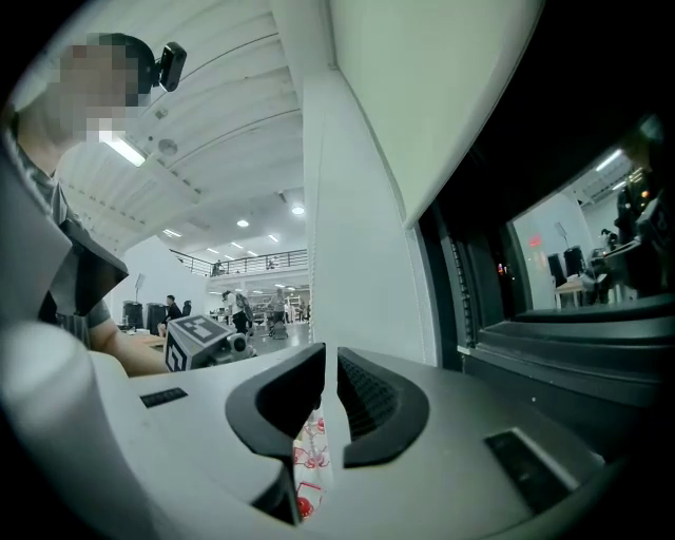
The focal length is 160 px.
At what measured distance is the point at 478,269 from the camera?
0.218 meters

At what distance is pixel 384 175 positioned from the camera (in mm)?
358

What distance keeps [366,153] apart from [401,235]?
259mm

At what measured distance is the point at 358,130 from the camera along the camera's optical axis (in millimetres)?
403

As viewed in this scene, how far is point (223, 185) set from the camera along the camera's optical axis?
5.585 feet

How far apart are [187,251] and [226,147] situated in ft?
13.146

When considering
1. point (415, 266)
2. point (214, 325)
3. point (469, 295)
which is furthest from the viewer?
point (415, 266)

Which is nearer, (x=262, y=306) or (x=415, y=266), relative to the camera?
(x=415, y=266)

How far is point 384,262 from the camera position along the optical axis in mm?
315

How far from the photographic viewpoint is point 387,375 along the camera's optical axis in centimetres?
6.8

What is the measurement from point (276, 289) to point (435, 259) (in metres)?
4.135

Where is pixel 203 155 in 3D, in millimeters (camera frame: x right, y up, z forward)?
(-1391, 1206, 1203)

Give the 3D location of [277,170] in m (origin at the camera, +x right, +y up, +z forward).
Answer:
(-0.646, 1.150, 1.650)

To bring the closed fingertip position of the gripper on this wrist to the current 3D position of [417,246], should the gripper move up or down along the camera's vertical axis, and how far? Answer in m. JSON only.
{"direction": "up", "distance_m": 0.099}

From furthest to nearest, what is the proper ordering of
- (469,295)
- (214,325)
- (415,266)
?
(415,266) > (469,295) > (214,325)

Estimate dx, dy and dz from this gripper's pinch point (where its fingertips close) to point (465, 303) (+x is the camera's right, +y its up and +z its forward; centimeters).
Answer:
(24.8, -1.1, 13.0)

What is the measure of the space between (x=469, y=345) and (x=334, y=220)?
0.367 m

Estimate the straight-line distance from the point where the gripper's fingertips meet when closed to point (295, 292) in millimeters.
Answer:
4117

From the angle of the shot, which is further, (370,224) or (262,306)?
(262,306)

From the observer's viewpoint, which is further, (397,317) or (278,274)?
(278,274)

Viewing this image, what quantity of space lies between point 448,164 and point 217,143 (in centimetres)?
197.0

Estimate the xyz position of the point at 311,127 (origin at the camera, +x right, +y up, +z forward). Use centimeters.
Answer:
(-7.1, 47.7, 43.2)

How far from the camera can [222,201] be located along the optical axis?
5.710 ft

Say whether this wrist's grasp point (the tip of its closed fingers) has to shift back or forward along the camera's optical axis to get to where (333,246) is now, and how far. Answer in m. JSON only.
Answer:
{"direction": "forward", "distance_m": 0.229}

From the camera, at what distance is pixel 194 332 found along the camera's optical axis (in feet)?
0.482

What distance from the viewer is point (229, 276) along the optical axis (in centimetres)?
386.7

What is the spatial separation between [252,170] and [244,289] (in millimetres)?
3196
